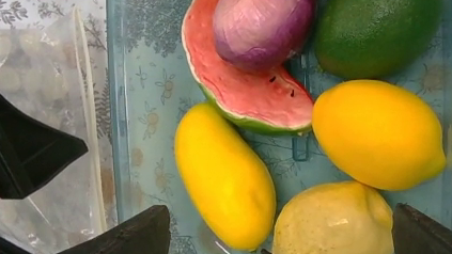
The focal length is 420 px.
Q1. Should someone push the yellow lemon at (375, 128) rightward, as the camera sees it, to bring it within the gripper's reach?
A1. no

Q2. Suppose the yellow lemon is moved to where the purple onion now sits. Which way does it go in the image, left or right?
A2. left

Q3. If you rotated this photo by 180 degrees, would the purple onion be the lower of the two, compared with the yellow lemon?
A3. yes

